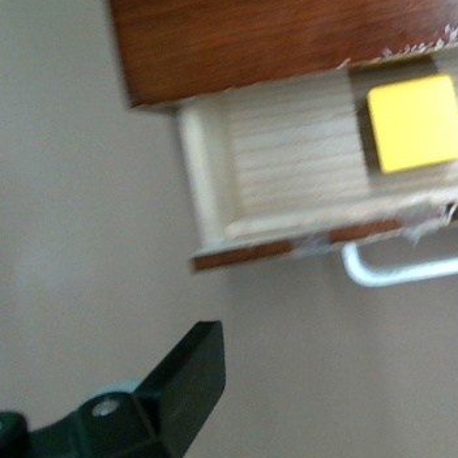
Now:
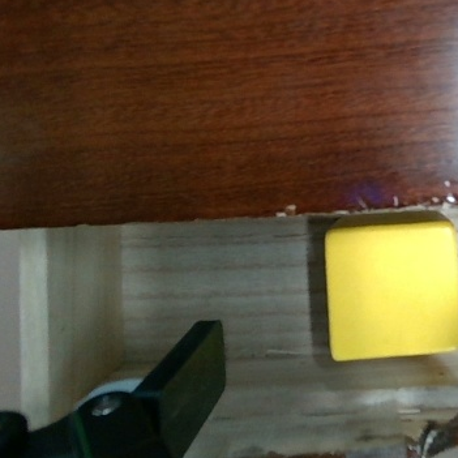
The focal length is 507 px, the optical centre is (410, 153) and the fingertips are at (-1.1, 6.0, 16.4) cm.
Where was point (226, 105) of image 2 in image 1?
[300, 6]
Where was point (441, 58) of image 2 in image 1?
out of view
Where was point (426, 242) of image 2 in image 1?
[432, 88]
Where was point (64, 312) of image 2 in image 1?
[212, 168]
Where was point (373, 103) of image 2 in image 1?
out of view
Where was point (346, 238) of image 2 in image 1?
[381, 92]
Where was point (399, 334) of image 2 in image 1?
[425, 148]
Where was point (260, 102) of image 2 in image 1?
[319, 2]
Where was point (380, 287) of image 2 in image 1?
[408, 120]
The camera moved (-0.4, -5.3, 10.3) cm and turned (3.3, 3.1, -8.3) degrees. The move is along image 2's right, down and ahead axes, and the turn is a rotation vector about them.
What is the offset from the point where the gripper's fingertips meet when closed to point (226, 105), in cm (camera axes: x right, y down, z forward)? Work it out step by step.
Match in image 1: (300, 6)
Lens distortion: small
With the camera's turn undone = (300, 6) rotated by (-3.3, -3.1, 8.3) degrees = (293, 19)
Parallax in y = 19 - 105 = -86 px
Pixels from centre = 19 - 153 = -134 px
Depth = (focal length * move down - pixels from centre * move ahead) / parallax = (507 * (-5.3) - (-134) * 10.3) / (-86) = (-2687.1 - (-1380.2)) / (-86) = -1306.9 / (-86) = 15.2 cm
Right of the camera = (x - centre x) * depth / focal length = (226 - 410) * 15.2 / 507 = -5.5 cm
Down from the camera = (y - centre y) * depth / focal length = (105 - 153) * 15.2 / 507 = -1.4 cm
From the fingertips = (right, down, depth) - fingertips = (-5.5, -1.4, 15.2) - (-1.1, 6.0, 16.4) = (-4.4, -7.4, -1.2) cm
Between the fingers? no
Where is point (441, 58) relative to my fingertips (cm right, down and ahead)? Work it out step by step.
Match in image 1: out of view, so can't triangulate
Estimated depth ≈ 15.3 cm
Right of the camera = (x - centre x) * depth / focal length = (441 - 410) * 15.3 / 507 = 0.9 cm
Down from the camera = (y - centre y) * depth / focal length = (58 - 153) * 15.3 / 507 = -2.9 cm
From the fingertips = (right, down, depth) - fingertips = (0.9, -2.9, 15.3) - (-1.1, 6.0, 16.4) = (2.0, -8.9, -1.1) cm
Between the fingers? no
